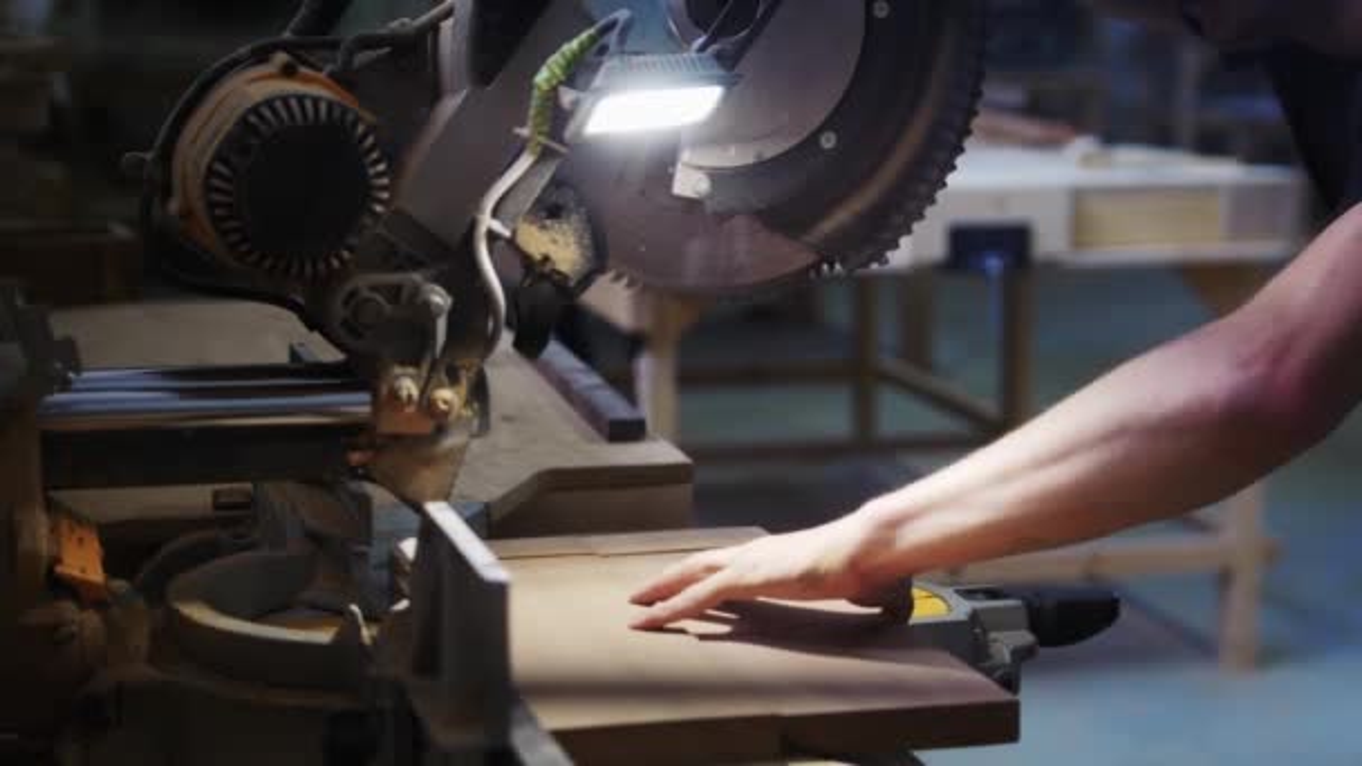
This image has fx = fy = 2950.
> Between the surface at x=670, y=144 and the surface at x=476, y=655, which is at greater depth? Format: JSON
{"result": "surface at x=670, y=144"}
> What depth would a depth sensor at the camera report for the bright led lamp? In m, please. Format: JSON
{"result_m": 2.35}
> Estimate, in the real 3D scene, the distance from the bright led lamp @ x=650, y=95 to the surface at x=603, y=648. In m, please. Format: JSON
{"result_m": 0.44}
> How far is the surface at x=12, y=608 from where the picture was taken? In m, please. Format: JSON
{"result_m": 2.38}
> Can you tell how far the surface at x=603, y=648 is from the camera? In m, please. Format: JSON
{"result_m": 2.35}
> Work out how far the surface at x=670, y=144 is from the surface at x=12, y=608. In m, please. Format: JSON
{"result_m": 0.67}
